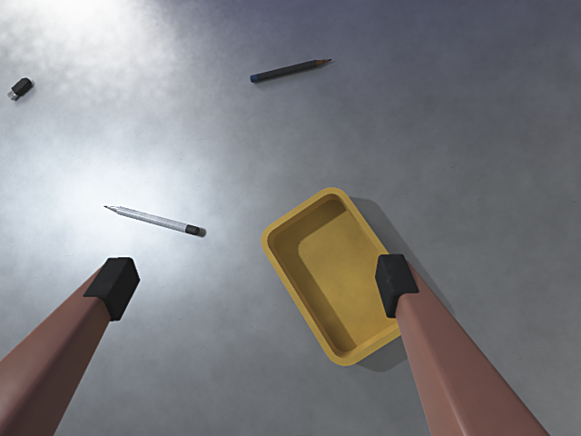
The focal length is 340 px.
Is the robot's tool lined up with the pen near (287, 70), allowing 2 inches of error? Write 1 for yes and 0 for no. 1
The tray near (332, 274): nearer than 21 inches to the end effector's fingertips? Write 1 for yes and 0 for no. 1
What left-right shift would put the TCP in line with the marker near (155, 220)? My estimate is 6.6 inches left.
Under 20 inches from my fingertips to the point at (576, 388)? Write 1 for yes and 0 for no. 1
